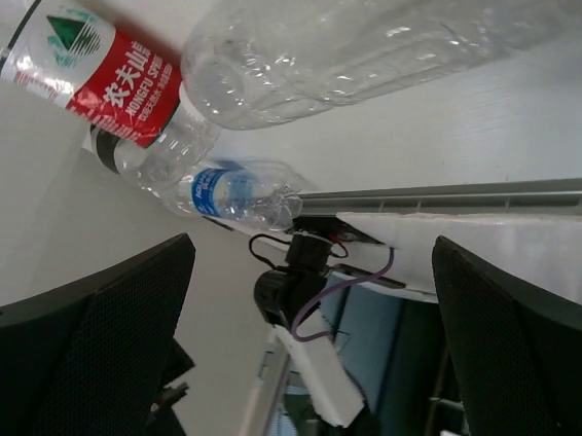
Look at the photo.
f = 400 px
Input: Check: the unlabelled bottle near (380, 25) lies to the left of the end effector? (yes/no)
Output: No
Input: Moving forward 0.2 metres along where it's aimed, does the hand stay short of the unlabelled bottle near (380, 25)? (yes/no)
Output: No
